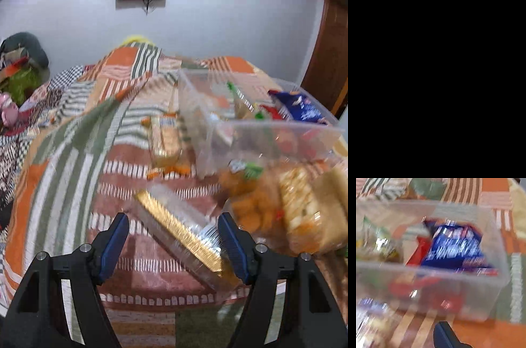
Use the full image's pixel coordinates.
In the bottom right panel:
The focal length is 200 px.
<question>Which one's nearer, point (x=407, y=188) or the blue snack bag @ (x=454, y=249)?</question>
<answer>the blue snack bag @ (x=454, y=249)</answer>
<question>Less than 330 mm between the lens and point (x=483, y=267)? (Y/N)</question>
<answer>Y</answer>
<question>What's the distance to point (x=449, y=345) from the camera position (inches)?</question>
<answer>approx. 3.6 in</answer>
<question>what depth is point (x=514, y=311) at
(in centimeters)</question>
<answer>approx. 24.4 cm</answer>
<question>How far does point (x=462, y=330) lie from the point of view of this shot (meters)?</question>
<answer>approx. 0.218 m</answer>
